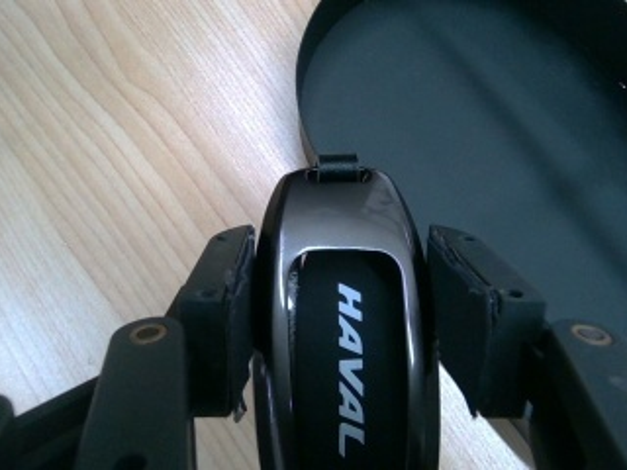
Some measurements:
[request] Estimate how far from the lens the spot at pixel (191, 87) is.
[reply] In camera coordinates, the spot at pixel (191, 87) has a depth of 21.3 centimeters.
[request] How far does the spot at pixel (245, 439) lie from the point of view of this shot?
[reply] The spot at pixel (245, 439) is at a depth of 18.2 centimeters.
[request] I'm wondering how far the spot at pixel (144, 192) is from the spot at pixel (426, 314).
[reply] The segment joining the spot at pixel (426, 314) and the spot at pixel (144, 192) has a length of 16.0 centimeters.
[request] Which sits closer to the camera, the spot at pixel (426, 314) or the spot at pixel (144, 286), in this frame?
[reply] The nearer to the camera, of the spot at pixel (426, 314) and the spot at pixel (144, 286), is the spot at pixel (426, 314).
[request] What's the range from the camera to the spot at pixel (455, 46)?
[reply] The distance between the lens and the spot at pixel (455, 46) is 21.7 centimeters.
[request] please estimate depth for the spot at pixel (153, 298)
[reply] The spot at pixel (153, 298) is at a depth of 19.3 centimeters.
